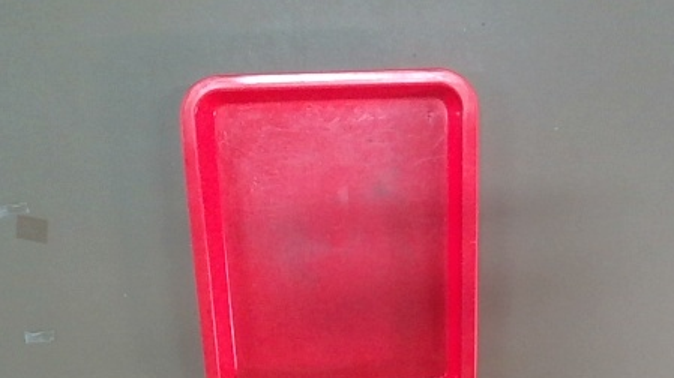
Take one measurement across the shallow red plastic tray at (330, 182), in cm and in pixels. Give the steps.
Real size ≈ 26.3 cm
Opposite edges: (195, 249), (477, 240)
Size in pixels = √((477 - 195)² + (249 - 240)²) = 282 px
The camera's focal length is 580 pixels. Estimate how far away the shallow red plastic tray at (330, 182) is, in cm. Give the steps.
Depth = focal length · real size / size in pixels = 580 · 26.3 / 282 = 54.1 cm
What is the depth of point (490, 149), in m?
0.550
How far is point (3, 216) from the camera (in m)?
0.557
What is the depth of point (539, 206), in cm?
56.3
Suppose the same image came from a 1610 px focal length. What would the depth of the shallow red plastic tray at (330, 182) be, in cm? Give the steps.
Depth = focal length · real size / size in pixels = 1610 · 26.3 / 282 = 150.2 cm
